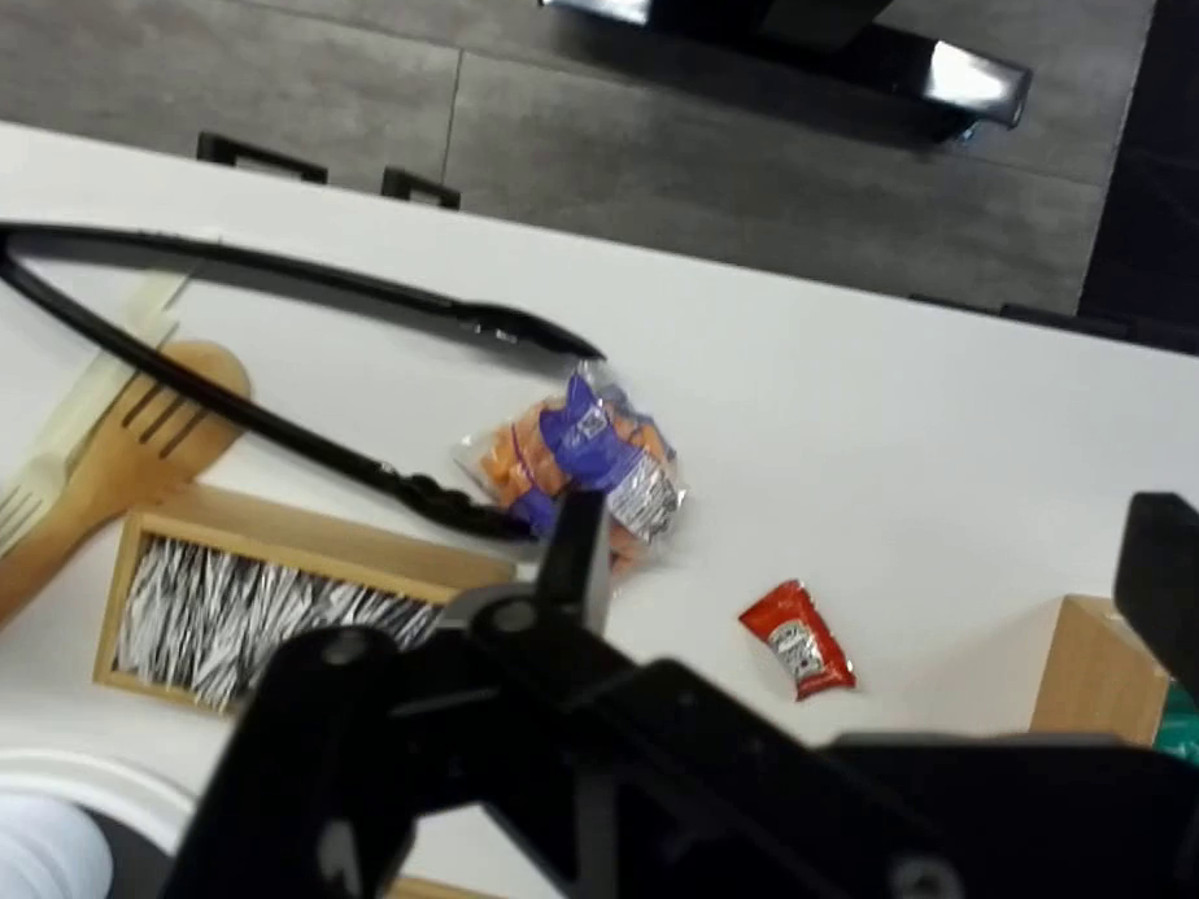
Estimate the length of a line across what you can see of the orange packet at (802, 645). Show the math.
Actual size ≈ 6.3 cm
Edges: (765, 595), (834, 688)
Size in the image = √((834 − 765)² + (688 − 595)²) = 116 px
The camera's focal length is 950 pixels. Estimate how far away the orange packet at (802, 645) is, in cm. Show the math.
Distance = focal length × actual size / size in the image = 950 × 6.3 / 116 = 51.6 cm
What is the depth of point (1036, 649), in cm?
53.7
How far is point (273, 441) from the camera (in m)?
0.490
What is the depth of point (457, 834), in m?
0.541
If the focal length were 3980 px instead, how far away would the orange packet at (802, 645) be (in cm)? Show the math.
Distance = focal length × actual size / size in the image = 3980 × 6.3 / 116 = 216.2 cm
